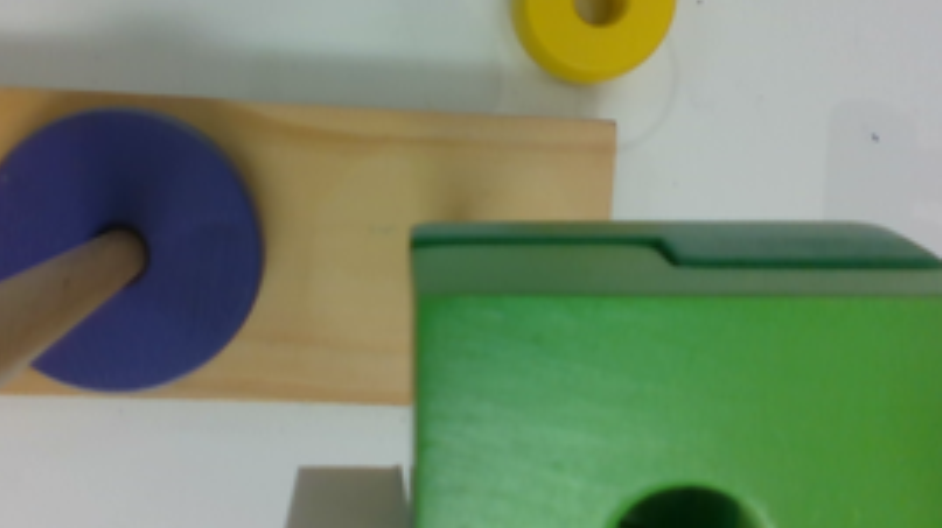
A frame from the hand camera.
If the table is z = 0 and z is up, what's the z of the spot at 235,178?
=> Its height is 36mm.
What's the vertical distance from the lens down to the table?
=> It's 324mm up.
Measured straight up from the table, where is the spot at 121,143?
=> Its height is 40mm.
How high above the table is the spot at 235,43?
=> It's 0mm up.
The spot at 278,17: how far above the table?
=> It's 0mm up.
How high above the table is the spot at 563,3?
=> It's 18mm up.
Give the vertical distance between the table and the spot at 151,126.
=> It's 39mm up.
